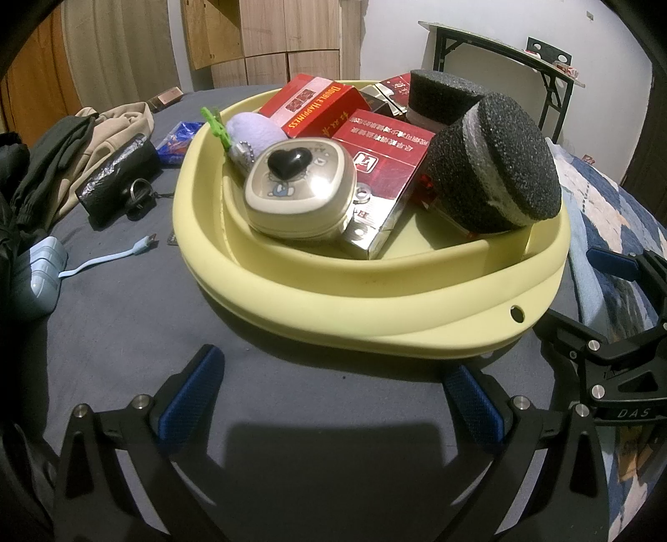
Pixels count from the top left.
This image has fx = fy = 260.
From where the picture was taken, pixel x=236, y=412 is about 9cm away.
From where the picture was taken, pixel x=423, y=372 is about 10cm away.
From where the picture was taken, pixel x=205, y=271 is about 8cm away.
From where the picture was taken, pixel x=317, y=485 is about 7cm away.
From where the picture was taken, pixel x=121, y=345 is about 10cm away.
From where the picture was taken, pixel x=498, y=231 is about 10cm away.
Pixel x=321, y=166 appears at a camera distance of 9cm.
